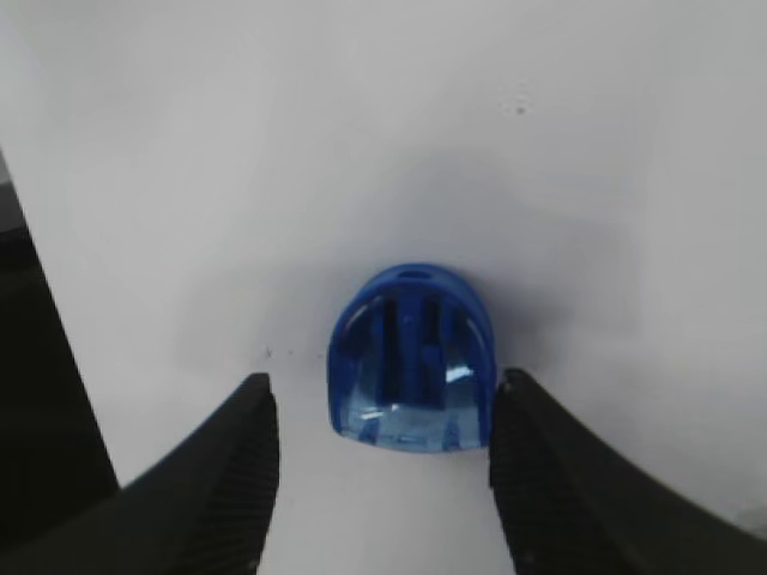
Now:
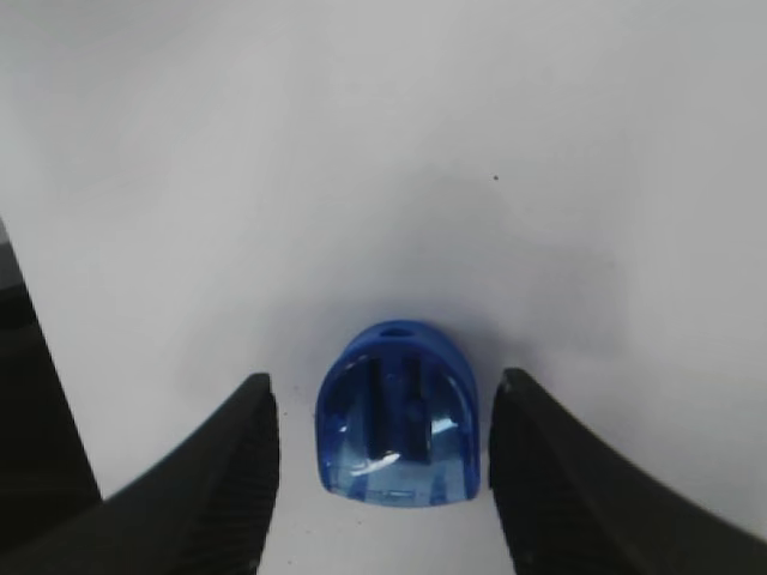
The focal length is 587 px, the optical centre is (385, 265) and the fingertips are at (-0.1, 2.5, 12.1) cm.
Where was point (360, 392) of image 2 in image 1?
[374, 335]
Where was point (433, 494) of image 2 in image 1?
[446, 440]
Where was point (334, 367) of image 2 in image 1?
[348, 309]
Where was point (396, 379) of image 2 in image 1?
[413, 321]
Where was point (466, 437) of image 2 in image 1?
[483, 384]
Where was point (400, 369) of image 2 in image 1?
[418, 311]
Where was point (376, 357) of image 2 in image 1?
[393, 298]
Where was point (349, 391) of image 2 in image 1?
[362, 334]
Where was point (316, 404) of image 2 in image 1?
[328, 348]
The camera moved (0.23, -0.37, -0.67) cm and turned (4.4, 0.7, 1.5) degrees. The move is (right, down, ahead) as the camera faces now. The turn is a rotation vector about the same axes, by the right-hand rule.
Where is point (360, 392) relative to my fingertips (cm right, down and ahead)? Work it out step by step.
Match in image 1: (374, 335)
Lens distortion: small
Without the rotation = (374, 335) rotated by (-4.4, -0.7, -1.5) degrees = (369, 382)
Disparity in y = 382 − 392 = -10 px
Pixels from centre = 382 − 265 = 117 px
Depth = (focal length × move down − pixels from centre × move ahead) ÷ disparity = (587 × (-0.37) − 117 × (-0.67)) ÷ (-10) = (-217.19 − (-78.39)) ÷ (-10) = -138.8 ÷ (-10) = 13.9 cm
Right of the camera = (x − centre x) × depth ÷ focal length = (360 − 385) × 13.9 ÷ 587 = -0.6 cm
Down from the camera = (y − centre y) × depth ÷ focal length = (392 − 265) × 13.9 ÷ 587 = 3.0 cm
Offset = (right, down, depth) − fingertips = (-0.6, 3.0, 13.9) − (-0.1, 2.5, 12.1) = (-0.5, 0.5, 1.8) cm
Between the fingers? maybe
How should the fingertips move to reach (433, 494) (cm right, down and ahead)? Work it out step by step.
Match in image 1: (446, 440)
Lens distortion: small
Without the rotation = (446, 440) rotated by (-4.4, -0.7, -1.5) degrees = (446, 488)
Disparity in x = 446 − 433 = 13 px
Pixels from centre = 446 − 385 = 61 px
Depth = (focal length × move right − pixels from centre × move ahead) ÷ disparity = (587 × 0.23 − 61 × (-0.67)) ÷ 13 = (135.01 − (-40.87)) ÷ 13 = 175.88 ÷ 13 = 13.5 cm
Right of the camera = (x − centre x) × depth ÷ focal length = (433 − 385) × 13.5 ÷ 587 = 1.1 cm
Down from the camera = (y − centre y) × depth ÷ focal length = (494 − 265) × 13.5 ÷ 587 = 5.3 cm
Offset = (right, down, depth) − fingertips = (1.1, 5.3, 13.5) − (-0.1, 2.5, 12.1) = (1.2, 2.8, 1.4) cm
Between the fingers? no
